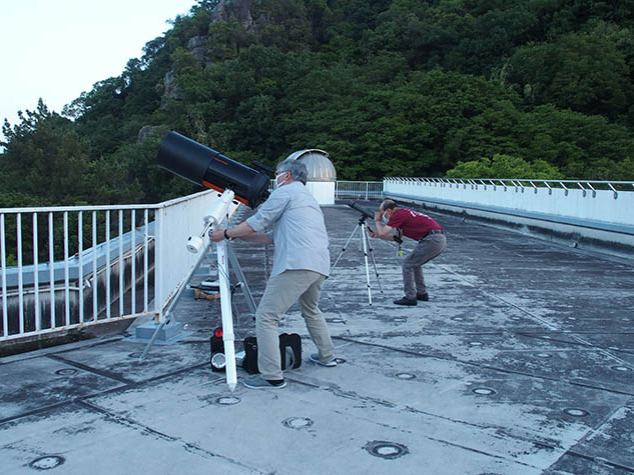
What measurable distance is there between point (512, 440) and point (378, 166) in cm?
5109

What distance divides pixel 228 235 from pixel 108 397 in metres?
1.34

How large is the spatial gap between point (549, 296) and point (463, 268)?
8.15ft

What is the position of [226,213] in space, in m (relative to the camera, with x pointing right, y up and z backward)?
(-0.68, 0.18, -4.38)

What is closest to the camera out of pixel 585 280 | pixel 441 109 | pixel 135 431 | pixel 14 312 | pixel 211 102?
pixel 135 431

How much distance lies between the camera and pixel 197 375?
4.38 metres

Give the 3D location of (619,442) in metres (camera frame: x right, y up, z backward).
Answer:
(1.71, -1.16, -3.28)

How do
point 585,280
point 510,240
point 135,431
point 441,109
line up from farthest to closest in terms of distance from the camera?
point 441,109
point 510,240
point 585,280
point 135,431

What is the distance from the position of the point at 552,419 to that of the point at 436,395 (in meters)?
0.75

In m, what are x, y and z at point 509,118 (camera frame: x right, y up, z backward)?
(17.39, 10.78, -52.58)

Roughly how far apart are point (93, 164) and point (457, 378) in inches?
2082

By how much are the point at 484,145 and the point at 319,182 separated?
81.3 feet

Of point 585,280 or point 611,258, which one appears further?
point 611,258

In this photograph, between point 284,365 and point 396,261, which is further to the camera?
point 396,261

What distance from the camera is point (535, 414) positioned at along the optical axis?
3.69m

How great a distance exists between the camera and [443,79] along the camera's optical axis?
5822 cm

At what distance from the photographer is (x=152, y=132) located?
67549mm

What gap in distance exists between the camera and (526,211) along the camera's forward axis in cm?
1700

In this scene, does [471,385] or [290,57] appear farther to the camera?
[290,57]

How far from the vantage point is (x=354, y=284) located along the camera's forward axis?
8499 mm

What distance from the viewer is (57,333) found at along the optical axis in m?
5.65

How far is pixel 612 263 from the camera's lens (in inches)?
427

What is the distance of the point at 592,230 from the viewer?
13.0 metres
